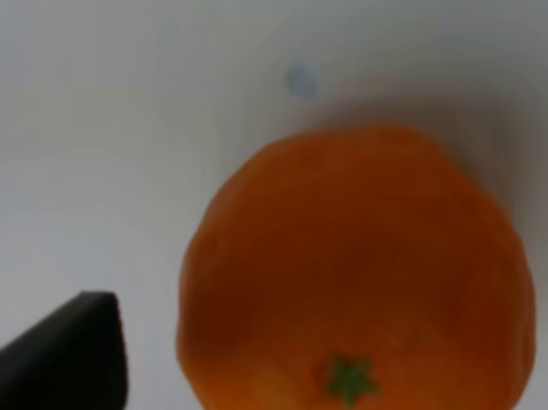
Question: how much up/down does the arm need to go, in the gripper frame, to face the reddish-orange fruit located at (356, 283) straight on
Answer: Up: 0.006 m.

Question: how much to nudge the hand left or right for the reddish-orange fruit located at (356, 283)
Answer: Left: 0.006 m.

